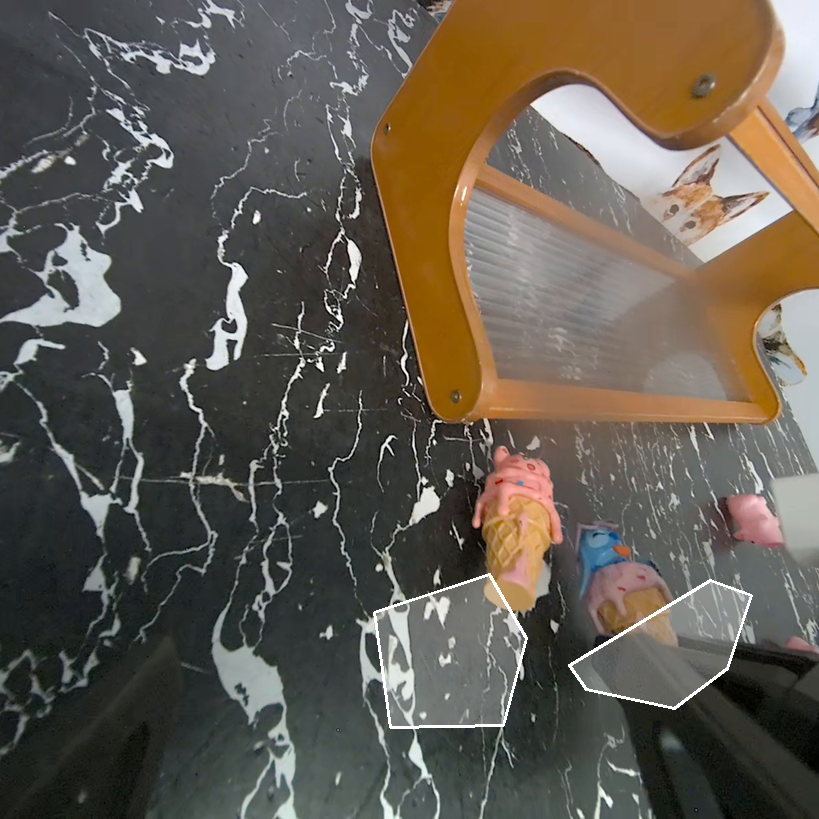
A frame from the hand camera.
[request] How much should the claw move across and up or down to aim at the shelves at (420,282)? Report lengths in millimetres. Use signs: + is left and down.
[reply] [-11, -29]
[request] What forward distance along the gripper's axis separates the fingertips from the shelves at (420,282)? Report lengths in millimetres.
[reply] 189
